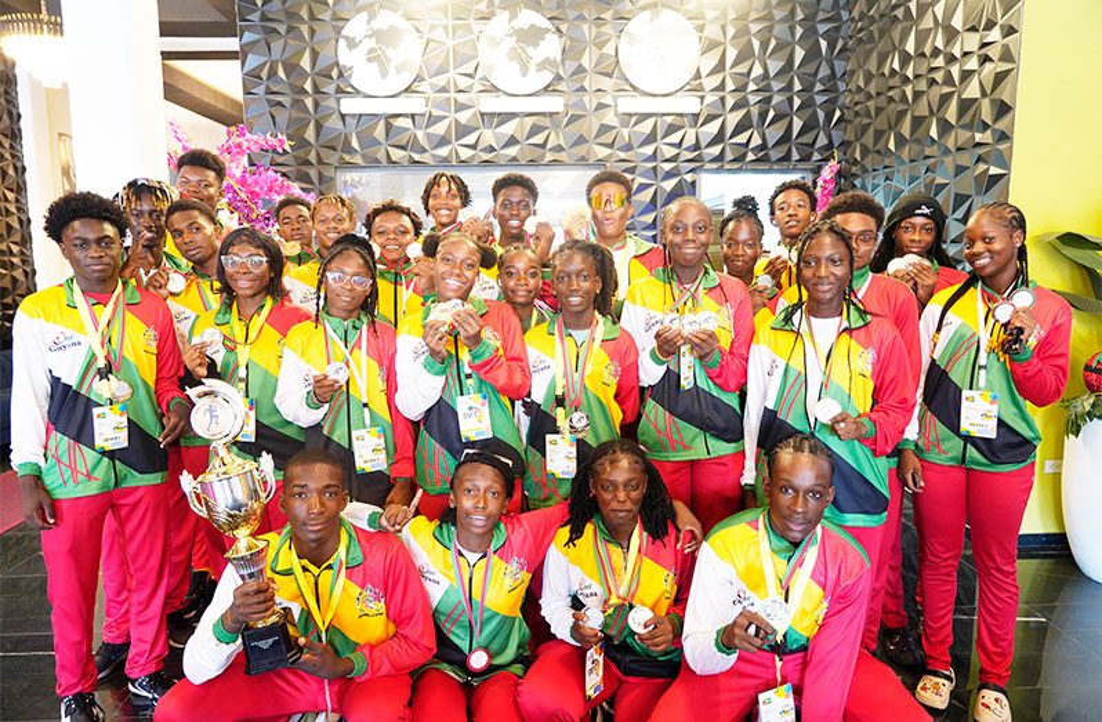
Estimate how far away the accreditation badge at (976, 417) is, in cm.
305.5
